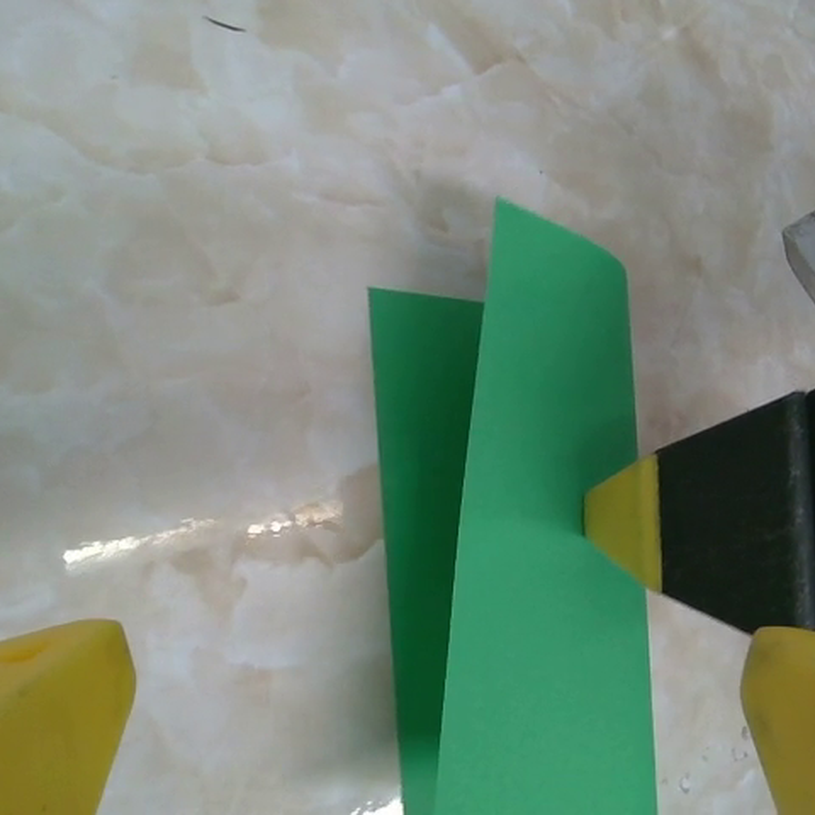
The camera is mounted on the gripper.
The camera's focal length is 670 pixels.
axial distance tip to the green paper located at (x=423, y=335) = 151mm
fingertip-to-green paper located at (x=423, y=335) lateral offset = Left: 6mm
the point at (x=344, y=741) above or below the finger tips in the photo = Below
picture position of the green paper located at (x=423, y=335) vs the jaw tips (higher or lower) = Higher
